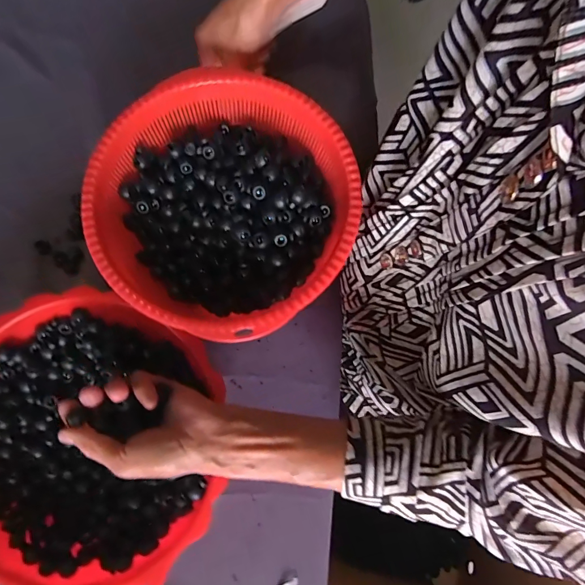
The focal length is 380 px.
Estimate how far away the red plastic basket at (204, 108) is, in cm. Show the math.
Opposite edges: (81, 204), (362, 204)
Actual span ≈ 26.4 cm
Span in the image = 362 - 81 = 281 px
Depth = focal length * actual span / span in the image = 380 * 26.4 / 281 = 35.7 cm
